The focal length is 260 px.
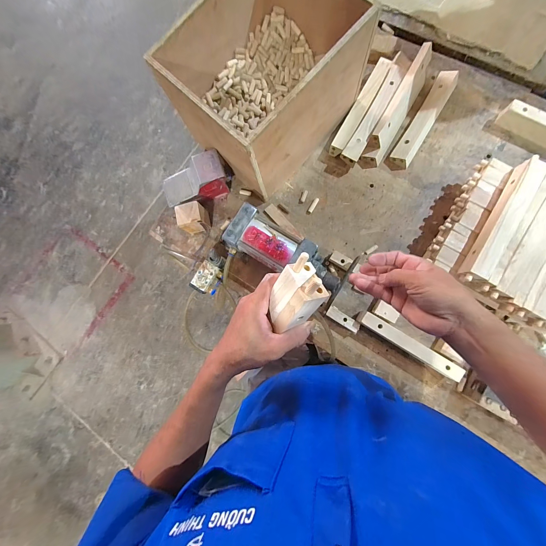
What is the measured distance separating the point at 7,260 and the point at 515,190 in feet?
7.578

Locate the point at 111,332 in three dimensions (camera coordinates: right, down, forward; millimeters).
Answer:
(-918, 340, 1482)

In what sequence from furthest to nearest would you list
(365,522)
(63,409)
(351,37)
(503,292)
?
1. (63,409)
2. (503,292)
3. (351,37)
4. (365,522)

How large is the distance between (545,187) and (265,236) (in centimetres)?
52.8

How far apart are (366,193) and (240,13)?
45.0 cm

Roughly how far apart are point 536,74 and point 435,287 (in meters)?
0.710

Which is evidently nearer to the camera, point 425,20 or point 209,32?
point 209,32

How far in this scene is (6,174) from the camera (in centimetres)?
164.9

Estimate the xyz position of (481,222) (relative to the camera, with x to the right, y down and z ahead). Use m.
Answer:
(0.416, -0.100, 0.520)

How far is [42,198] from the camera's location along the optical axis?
5.302 ft

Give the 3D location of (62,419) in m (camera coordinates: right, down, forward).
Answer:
(-1.173, 0.819, 1.452)

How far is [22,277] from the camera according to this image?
1.569 metres

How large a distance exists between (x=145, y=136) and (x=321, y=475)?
1905mm

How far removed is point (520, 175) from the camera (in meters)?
0.494

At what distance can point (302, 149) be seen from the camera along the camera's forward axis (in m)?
0.591

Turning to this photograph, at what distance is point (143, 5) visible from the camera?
1655 millimetres

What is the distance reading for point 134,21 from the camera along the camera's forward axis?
162.7 centimetres

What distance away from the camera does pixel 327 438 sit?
28.0 cm

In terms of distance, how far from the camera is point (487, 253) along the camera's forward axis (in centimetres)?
47.2

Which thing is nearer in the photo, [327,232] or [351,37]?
[351,37]

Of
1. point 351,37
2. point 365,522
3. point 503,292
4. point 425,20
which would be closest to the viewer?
point 365,522

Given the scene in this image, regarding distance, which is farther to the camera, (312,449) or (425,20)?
(425,20)

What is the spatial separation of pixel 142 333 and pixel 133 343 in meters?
0.072
